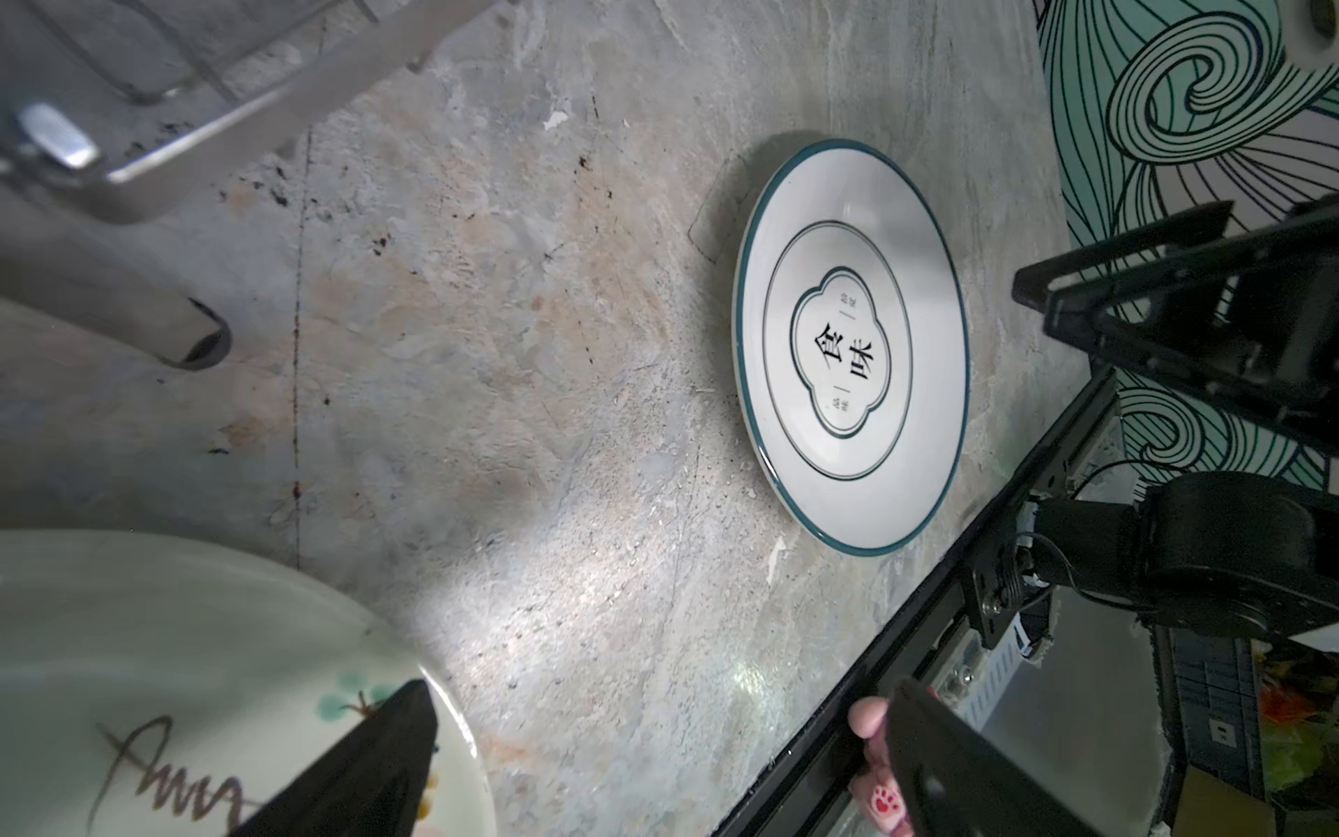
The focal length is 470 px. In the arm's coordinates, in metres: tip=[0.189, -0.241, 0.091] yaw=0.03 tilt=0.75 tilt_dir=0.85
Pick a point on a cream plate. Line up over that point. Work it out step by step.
Cream plate: at (848, 300)
Going straight down, the gripper lands at: (524, 596)
Error right in the picture ≈ 0.186 m
Error up in the picture ≈ 0.129 m
Picture right, in the arm's axes = (cos(yaw), sin(yaw)) = (cos(0.03), sin(0.03)) = (1.000, 0.030)
Picture up, in the arm's axes = (-sin(yaw), cos(yaw)) = (-0.030, 1.000)
Move = error right * picture right + error up * picture up = 0.186 * (1.000, 0.030) + 0.129 * (-0.030, 1.000) = (0.182, 0.135) m
Goal = tip + move = (0.189, -0.241) + (0.182, 0.135) = (0.371, -0.106) m
Distance to move = sqrt(0.182^2 + 0.135^2) = 0.227 m
Lined up before the move (within 0.02 m)? 0.227 >= 0.02, so no
